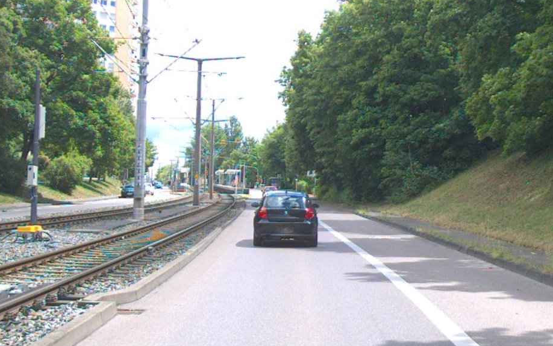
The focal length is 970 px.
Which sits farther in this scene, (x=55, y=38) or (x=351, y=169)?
(x=351, y=169)

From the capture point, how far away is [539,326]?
36.2 ft

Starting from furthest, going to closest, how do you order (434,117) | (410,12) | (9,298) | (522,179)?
(410,12) → (434,117) → (522,179) → (9,298)

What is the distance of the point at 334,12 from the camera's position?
6987 cm

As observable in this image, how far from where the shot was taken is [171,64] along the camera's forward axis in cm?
4041

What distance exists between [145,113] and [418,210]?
50.1 feet

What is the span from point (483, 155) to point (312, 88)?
18187mm

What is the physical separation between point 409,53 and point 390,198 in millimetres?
9045

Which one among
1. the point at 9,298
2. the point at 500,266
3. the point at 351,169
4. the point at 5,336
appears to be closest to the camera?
the point at 5,336

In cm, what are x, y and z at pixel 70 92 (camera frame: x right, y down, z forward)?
(-1491, -557, 7170)

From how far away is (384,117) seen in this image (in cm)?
6388

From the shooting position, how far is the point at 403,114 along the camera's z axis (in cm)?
6125

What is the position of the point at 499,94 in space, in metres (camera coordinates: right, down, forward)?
(7.09, -2.36, 30.61)

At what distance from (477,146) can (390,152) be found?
536 cm

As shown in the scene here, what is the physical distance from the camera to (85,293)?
1409 centimetres

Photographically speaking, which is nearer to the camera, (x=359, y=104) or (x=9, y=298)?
(x=9, y=298)

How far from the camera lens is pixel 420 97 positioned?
60275mm

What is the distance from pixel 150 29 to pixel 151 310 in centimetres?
2929

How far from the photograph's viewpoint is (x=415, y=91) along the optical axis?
6066 centimetres

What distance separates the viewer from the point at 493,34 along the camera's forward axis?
117ft

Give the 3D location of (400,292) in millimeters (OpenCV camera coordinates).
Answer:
(1860, 1706, 14524)

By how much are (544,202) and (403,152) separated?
91.6ft

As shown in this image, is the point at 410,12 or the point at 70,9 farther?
the point at 70,9
